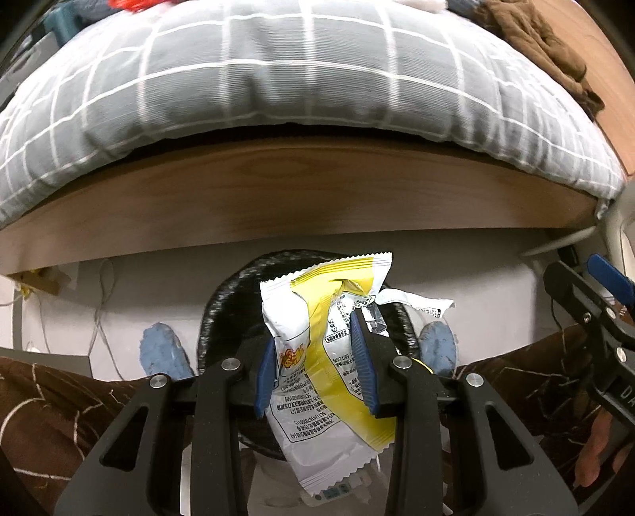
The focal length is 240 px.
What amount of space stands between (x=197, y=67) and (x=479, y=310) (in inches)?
30.51

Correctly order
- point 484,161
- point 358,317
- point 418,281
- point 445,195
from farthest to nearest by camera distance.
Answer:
1. point 418,281
2. point 445,195
3. point 484,161
4. point 358,317

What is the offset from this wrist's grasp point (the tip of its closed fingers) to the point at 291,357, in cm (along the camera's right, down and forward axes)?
(-0.9, 0.5, -3.6)

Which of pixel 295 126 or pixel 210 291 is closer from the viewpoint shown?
pixel 295 126

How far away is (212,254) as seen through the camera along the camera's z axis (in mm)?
554

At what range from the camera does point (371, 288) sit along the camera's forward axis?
122 millimetres

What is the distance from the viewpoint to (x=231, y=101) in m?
0.105

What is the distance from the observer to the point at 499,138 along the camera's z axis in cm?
13.8

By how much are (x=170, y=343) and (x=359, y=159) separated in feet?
1.691

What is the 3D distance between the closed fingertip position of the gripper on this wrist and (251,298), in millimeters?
218

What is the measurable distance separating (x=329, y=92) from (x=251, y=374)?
0.138 meters

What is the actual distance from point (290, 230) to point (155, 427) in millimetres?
268

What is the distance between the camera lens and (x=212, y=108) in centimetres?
10.5

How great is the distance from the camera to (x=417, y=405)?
0.056 metres

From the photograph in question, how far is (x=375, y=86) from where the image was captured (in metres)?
0.109

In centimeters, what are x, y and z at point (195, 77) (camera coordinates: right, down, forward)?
(-6.3, -9.6, 8.9)

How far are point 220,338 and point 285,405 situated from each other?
0.231 metres

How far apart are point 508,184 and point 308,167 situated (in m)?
0.259

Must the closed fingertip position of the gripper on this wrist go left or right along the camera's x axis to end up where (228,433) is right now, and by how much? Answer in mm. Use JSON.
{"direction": "left", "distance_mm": 22}

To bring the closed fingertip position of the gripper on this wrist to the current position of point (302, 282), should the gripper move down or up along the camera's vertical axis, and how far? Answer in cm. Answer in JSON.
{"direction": "up", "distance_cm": 2.6}

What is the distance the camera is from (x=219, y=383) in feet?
0.214

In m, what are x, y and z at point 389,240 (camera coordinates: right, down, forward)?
(0.195, -0.053, 0.617)

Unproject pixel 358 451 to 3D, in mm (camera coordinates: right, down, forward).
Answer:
(19, 85, 83)

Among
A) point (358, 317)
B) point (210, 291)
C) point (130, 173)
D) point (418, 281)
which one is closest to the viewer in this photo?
point (358, 317)

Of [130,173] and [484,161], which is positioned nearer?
[130,173]

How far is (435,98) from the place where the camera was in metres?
0.112
